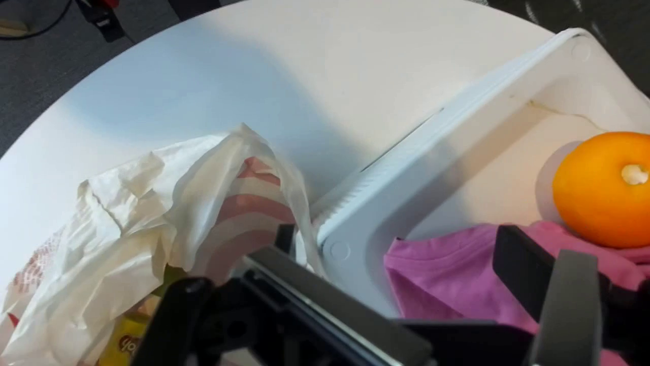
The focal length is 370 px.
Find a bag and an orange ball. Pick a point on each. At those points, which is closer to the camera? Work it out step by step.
Bag: at (188, 207), depth ≈ 29.4 cm
Orange ball: at (601, 184), depth ≈ 23.8 cm
Comparison: 23.8 < 29.4
Closer: orange ball
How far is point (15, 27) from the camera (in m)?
1.08
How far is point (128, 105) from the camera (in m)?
0.40
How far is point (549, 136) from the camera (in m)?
0.28
